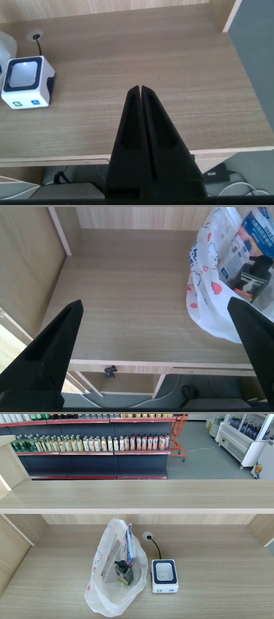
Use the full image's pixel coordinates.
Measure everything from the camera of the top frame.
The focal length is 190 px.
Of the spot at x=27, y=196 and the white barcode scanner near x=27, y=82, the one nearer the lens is the white barcode scanner near x=27, y=82.
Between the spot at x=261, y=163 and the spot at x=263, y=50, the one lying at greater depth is the spot at x=263, y=50.
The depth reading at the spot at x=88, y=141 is 39.5 cm.
